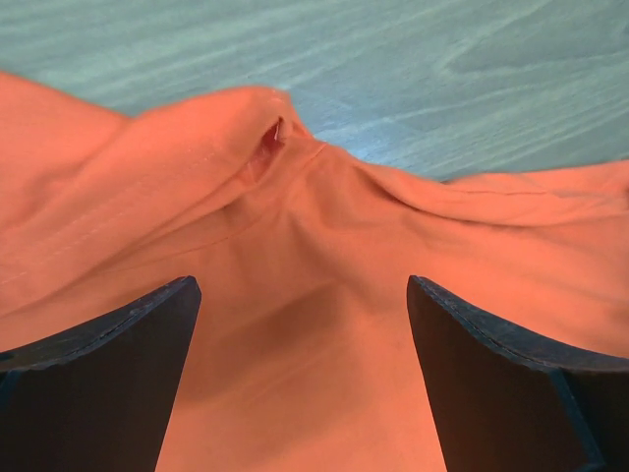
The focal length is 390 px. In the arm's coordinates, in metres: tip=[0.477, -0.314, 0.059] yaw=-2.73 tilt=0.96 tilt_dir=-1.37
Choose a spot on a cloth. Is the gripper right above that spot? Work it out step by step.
Cloth: pixel (305, 324)
Going straight down, the gripper lands at: (284, 278)
Offset right in the image ~ 0.010 m
Offset up in the image ~ -0.022 m
Image right, in the arm's axes = (cos(yaw), sin(yaw)) = (cos(-2.73), sin(-2.73)) = (-0.916, -0.400)
Image up, in the arm's axes = (-sin(yaw), cos(yaw)) = (0.400, -0.916)
Move = offset right * image right + offset up * image up = 0.010 * (-0.916, -0.400) + (-0.022) * (0.400, -0.916) = (-0.018, 0.016) m
Target = tip + move = (0.477, -0.314) + (-0.018, 0.016) = (0.459, -0.298) m
Length of the move = sqrt((-0.018)**2 + 0.016**2) = 0.024 m
Lined up (within 0.02 m)? 0.024 >= 0.02, so no
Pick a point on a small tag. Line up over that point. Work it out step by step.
Small tag: pixel (275, 134)
Going straight down, the gripper lands at: (284, 278)
Offset right in the image ~ -0.007 m
Offset up in the image ~ 0.065 m
Image right, in the arm's axes = (cos(yaw), sin(yaw)) = (cos(-2.73), sin(-2.73)) = (-0.916, -0.400)
Image up, in the arm's axes = (-sin(yaw), cos(yaw)) = (0.400, -0.916)
Move = offset right * image right + offset up * image up = -0.007 * (-0.916, -0.400) + 0.065 * (0.400, -0.916) = (0.032, -0.057) m
Target = tip + move = (0.477, -0.314) + (0.032, -0.057) = (0.509, -0.371) m
Length of the move = sqrt(0.032**2 + (-0.057)**2) = 0.065 m
Already lined up (within 0.02 m)? 0.065 >= 0.02, so no
